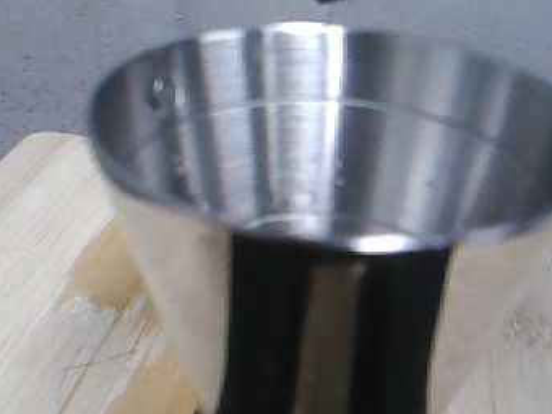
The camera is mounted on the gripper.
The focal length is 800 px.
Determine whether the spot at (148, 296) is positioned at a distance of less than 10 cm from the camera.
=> nope
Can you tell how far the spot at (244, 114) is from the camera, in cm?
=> approximately 9.6 cm
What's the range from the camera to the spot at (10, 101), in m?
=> approximately 0.383 m
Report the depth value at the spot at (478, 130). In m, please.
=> approximately 0.091 m
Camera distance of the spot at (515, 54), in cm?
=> approximately 49.2 cm
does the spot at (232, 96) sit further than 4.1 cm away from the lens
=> yep
